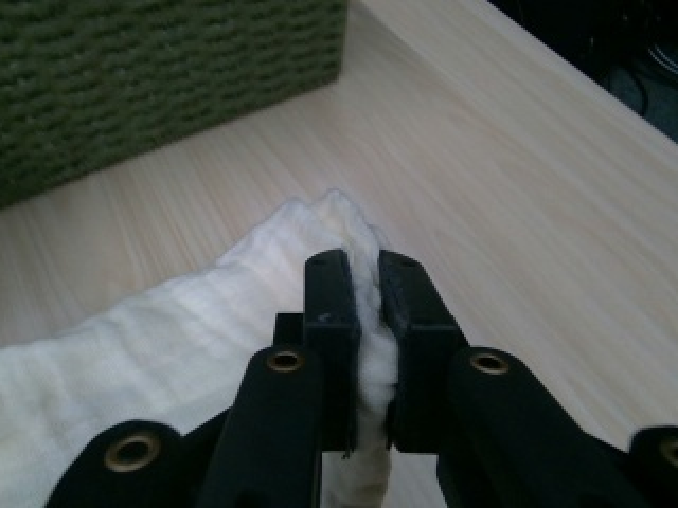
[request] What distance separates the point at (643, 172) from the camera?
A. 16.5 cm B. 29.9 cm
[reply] B
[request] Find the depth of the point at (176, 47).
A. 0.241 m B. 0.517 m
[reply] A
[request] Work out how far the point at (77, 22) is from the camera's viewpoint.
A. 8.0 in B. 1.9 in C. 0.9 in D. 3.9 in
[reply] A
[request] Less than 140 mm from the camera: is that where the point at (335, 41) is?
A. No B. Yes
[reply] A
